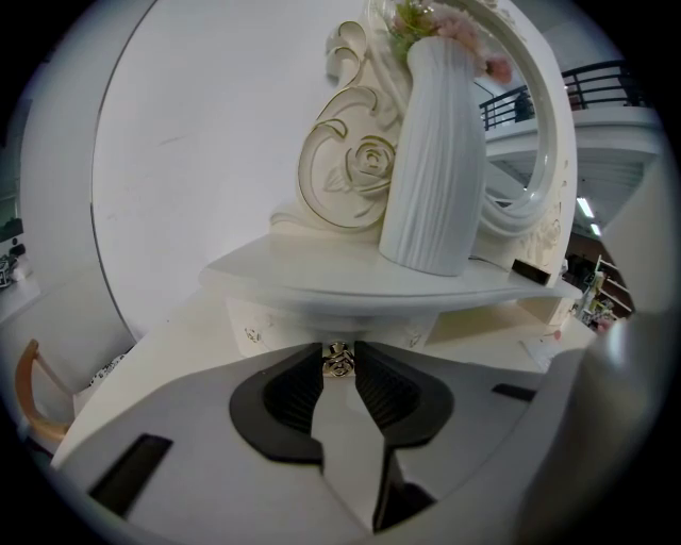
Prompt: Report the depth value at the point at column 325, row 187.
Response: 17.3cm from the camera.

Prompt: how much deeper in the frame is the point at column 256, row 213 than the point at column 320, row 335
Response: 8.9cm behind.

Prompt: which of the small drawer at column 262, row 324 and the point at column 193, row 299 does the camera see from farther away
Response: The point at column 193, row 299, by depth.

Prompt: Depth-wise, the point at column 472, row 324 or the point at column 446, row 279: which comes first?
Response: The point at column 446, row 279 is in front.

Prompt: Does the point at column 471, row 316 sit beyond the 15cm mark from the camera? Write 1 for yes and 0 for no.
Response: 1

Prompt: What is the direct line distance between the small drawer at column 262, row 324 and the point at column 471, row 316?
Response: I'd say 30.9cm.

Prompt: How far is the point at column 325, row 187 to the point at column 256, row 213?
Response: That's roughly 9.5cm.

